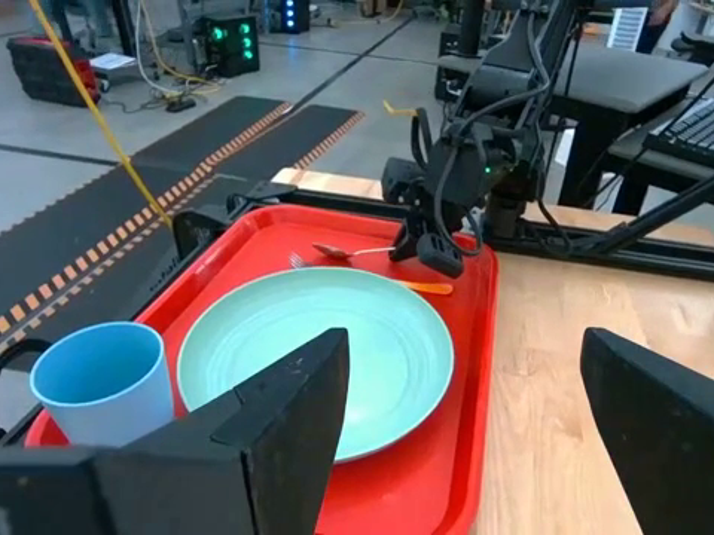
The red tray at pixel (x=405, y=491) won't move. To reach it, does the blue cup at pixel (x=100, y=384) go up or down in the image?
down
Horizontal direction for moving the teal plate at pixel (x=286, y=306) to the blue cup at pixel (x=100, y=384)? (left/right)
left
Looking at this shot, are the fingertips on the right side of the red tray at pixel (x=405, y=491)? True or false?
true
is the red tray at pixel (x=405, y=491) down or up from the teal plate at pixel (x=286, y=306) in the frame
down
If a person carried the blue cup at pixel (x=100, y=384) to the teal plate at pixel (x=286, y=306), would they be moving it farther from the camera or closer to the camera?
farther
